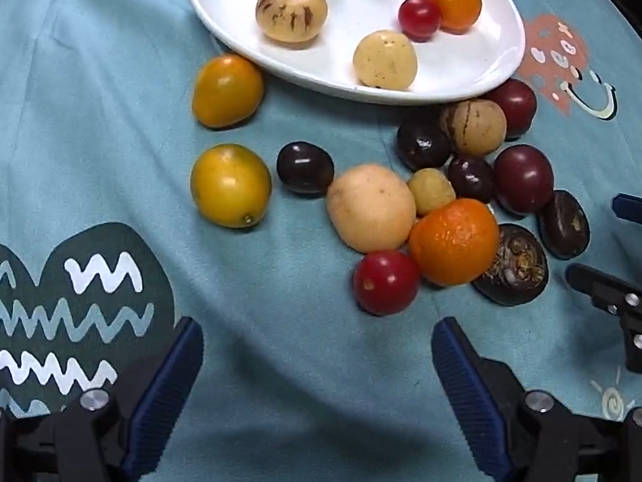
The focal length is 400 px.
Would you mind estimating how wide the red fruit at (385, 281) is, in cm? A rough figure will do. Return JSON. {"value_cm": 3}
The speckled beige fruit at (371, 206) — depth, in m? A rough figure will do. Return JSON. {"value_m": 0.18}
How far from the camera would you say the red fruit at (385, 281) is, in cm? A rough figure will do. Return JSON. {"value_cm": 17}
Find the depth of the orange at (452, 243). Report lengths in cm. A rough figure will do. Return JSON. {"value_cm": 17}
